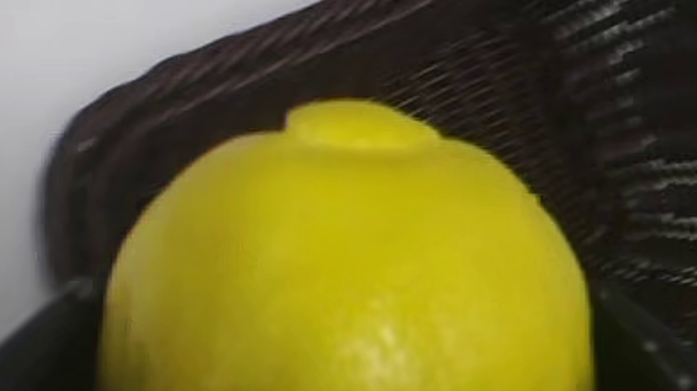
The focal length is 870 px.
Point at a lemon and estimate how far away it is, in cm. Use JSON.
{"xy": [345, 370], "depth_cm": 8.4}
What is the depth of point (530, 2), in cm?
41.2
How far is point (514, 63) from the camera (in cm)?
43.1
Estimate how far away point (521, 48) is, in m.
0.430
